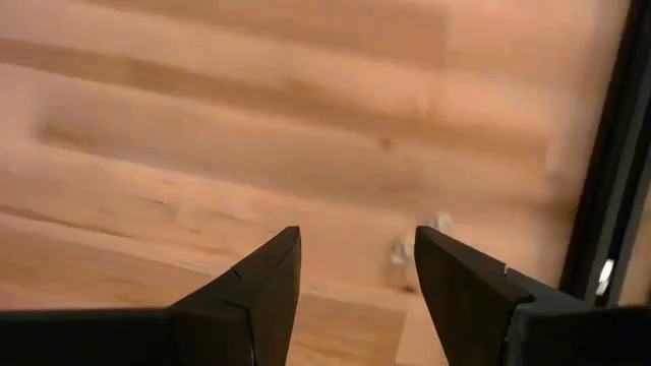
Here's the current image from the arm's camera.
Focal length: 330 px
Prompt: Range to point (57, 210)?
Options: 49 cm | 77 cm | 32 cm | 20 cm
Response: 20 cm

Prompt: is the camera less than 40 cm away from point (182, 48)
Options: No | Yes
Response: Yes

Prompt: Is the gap between the camera and point (280, 161) smaller than 13 cm?
Options: No | Yes
Response: No

Prompt: Not the pixel distance, the real one: how far is point (280, 161) from point (189, 236)?
Options: 7 cm | 11 cm
Response: 7 cm

Prompt: Estimate the real-world distance between point (268, 109) and point (182, 48).
Options: 3 cm | 13 cm | 6 cm
Response: 6 cm

